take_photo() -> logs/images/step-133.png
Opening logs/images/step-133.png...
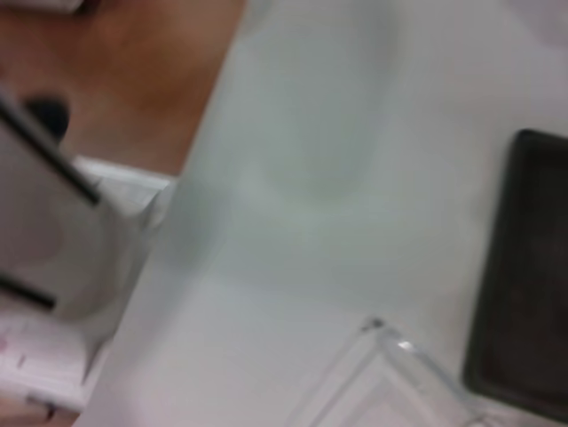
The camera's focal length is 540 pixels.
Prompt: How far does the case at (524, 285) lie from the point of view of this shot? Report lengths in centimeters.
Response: 29.9

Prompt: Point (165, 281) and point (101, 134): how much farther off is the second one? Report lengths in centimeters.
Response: 97.3

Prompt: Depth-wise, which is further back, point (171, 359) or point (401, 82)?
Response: point (401, 82)

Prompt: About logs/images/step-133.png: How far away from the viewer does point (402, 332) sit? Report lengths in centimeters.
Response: 29.5

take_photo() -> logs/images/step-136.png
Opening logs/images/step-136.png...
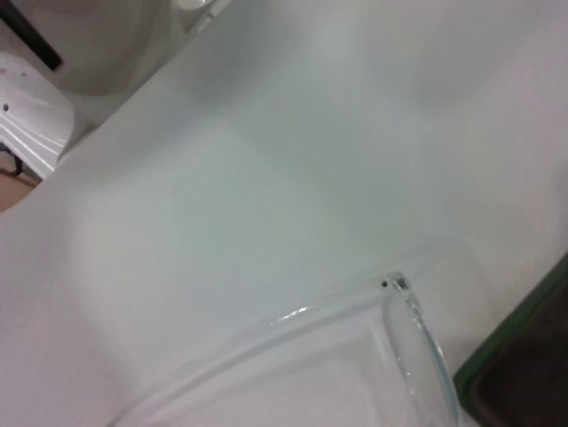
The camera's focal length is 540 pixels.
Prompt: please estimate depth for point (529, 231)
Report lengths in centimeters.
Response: 24.0

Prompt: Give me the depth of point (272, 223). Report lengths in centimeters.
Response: 23.4

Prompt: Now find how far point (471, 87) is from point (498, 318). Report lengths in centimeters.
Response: 10.3

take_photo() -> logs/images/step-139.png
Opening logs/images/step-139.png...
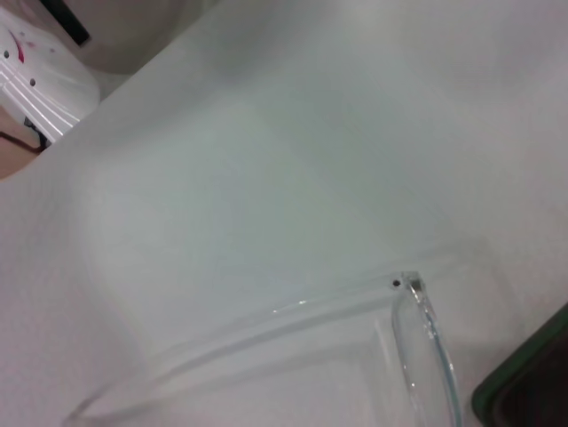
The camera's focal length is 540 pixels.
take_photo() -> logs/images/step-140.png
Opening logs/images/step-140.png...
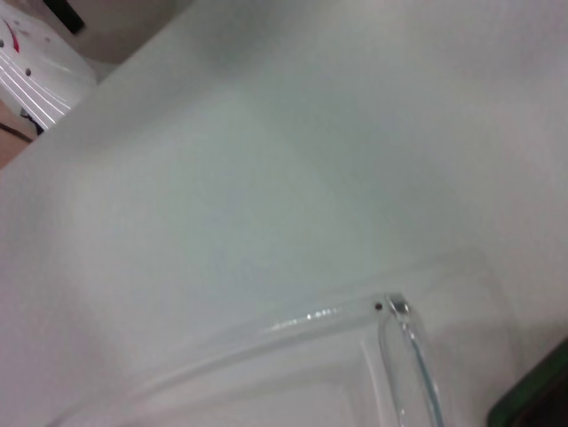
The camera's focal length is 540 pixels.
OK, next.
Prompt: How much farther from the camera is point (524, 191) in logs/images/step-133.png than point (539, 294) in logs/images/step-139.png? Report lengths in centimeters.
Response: 10.1

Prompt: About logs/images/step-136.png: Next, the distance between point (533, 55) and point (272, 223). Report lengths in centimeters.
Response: 14.0

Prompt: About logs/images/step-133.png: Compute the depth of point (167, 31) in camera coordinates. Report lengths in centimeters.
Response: 137.9

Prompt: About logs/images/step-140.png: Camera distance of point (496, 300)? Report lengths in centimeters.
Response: 19.9

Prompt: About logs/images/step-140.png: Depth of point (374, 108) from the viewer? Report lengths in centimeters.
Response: 20.2

